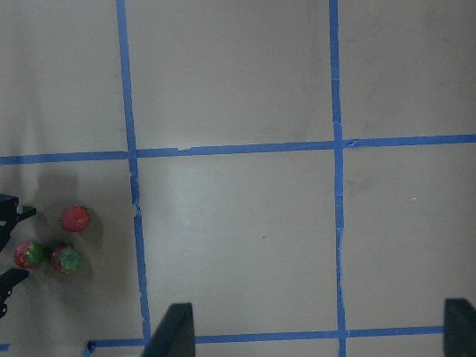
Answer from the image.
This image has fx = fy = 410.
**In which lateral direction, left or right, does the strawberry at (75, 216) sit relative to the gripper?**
Left.

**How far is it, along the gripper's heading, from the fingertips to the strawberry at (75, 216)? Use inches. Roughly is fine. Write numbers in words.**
Twelve inches.

